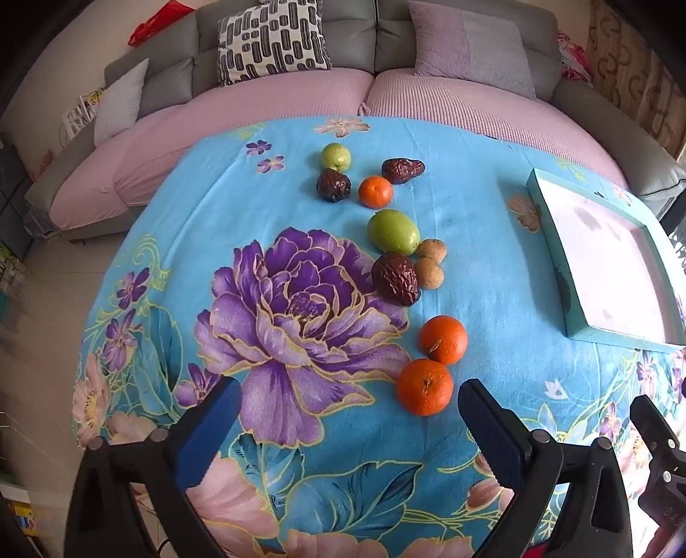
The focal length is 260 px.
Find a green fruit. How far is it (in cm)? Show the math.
Location: (391, 231)
Opposite edges: (374, 214), (413, 252)
Span in the image = √((413 − 374)² + (252 − 214)²) = 54 px
Physical span ≈ 4.8 cm
Depth = focal length × physical span / span in the image = 260 × 4.8 / 54 = 23.1 cm
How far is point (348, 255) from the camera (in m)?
0.237
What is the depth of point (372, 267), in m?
0.210
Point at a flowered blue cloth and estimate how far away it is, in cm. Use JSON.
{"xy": [241, 276], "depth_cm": 23.0}
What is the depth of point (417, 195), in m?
0.275
